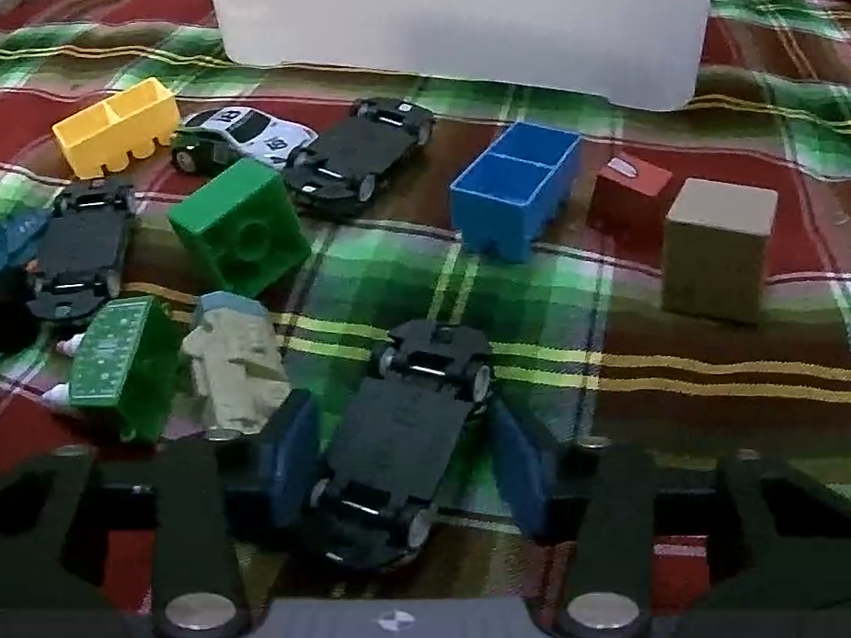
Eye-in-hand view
**Question:** What's the green block at (238,226)'s width?
1) 33 mm
2) 157 mm
3) 341 mm
4) 72 mm
**Answer:** 1

**Question:** How far away from the viewer does the black toy car at (340,168) sit?
1) 224 mm
2) 347 mm
**Answer:** 1

**Question:** What's the range from the camera to the green block at (238,226)?
1) 84 mm
2) 194 mm
3) 128 mm
4) 295 mm
**Answer:** 2

